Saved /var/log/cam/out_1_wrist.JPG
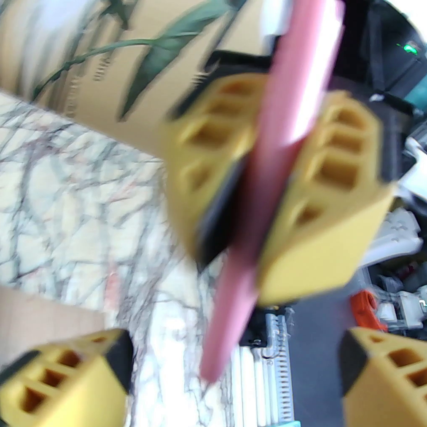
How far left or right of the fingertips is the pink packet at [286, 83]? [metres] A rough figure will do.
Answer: right 0.02
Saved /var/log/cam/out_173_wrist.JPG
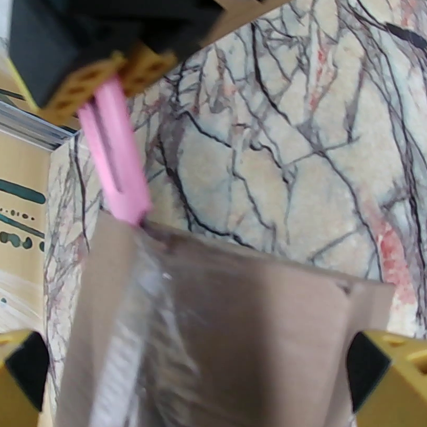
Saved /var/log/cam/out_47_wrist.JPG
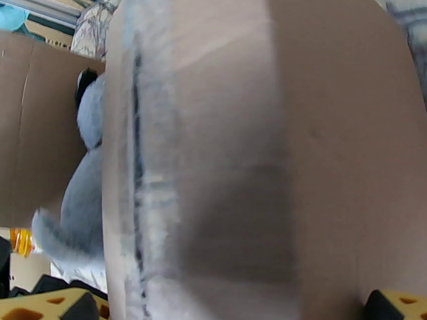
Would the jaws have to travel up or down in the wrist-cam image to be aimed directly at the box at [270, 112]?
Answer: up
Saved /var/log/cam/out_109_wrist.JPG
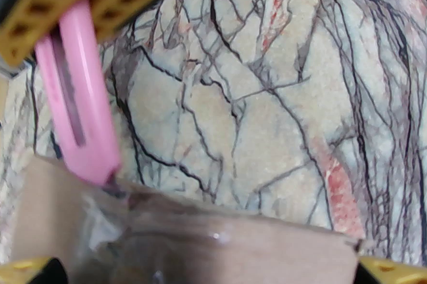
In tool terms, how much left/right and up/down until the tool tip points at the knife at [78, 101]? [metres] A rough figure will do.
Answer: left 0.03; up 0.04
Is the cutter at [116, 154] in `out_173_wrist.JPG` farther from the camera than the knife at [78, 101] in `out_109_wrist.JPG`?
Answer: yes
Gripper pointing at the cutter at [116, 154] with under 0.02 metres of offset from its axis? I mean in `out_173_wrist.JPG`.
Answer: no
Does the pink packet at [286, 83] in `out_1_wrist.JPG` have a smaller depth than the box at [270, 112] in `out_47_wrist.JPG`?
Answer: yes
